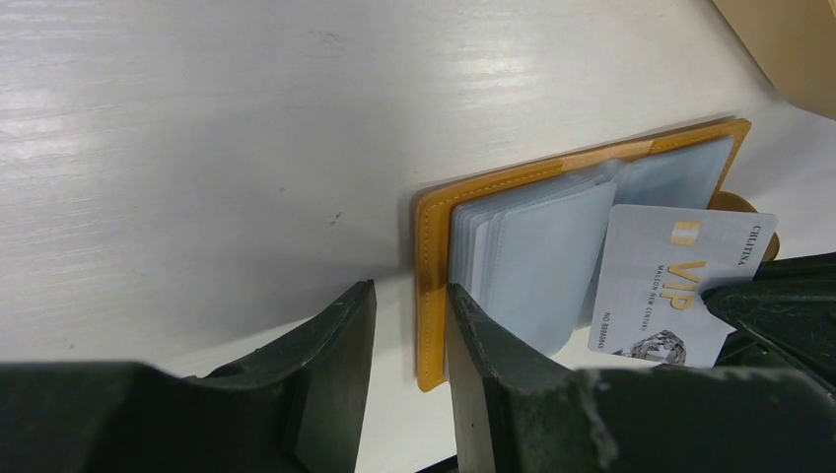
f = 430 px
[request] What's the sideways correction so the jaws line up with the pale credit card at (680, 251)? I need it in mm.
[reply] 105 right
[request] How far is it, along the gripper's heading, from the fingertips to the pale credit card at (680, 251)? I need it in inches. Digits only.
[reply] 0.8
